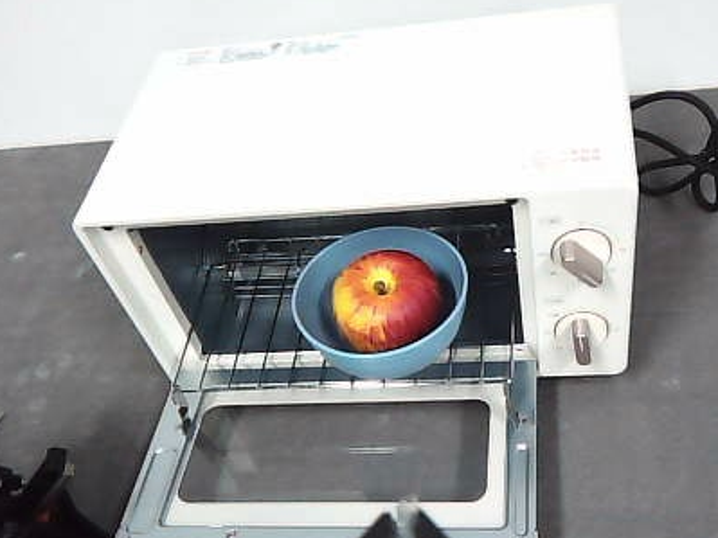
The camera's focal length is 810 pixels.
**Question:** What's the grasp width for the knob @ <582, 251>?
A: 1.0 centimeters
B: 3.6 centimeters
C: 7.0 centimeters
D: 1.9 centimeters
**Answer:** B

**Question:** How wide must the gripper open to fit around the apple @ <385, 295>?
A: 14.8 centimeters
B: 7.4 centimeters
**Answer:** B

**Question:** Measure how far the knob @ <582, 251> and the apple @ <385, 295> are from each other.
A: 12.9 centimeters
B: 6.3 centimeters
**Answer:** A

